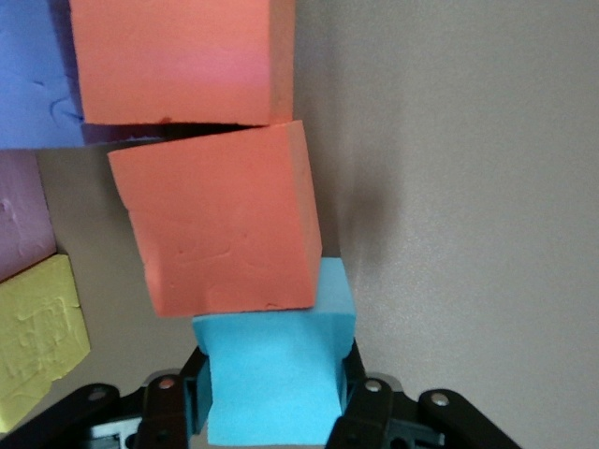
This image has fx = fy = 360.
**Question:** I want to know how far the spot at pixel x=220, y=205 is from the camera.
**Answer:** Approximately 0.114 m

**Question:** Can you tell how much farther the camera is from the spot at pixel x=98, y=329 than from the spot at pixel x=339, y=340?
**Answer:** Approximately 0.077 m

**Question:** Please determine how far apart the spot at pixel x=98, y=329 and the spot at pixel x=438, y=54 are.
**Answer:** Approximately 0.225 m

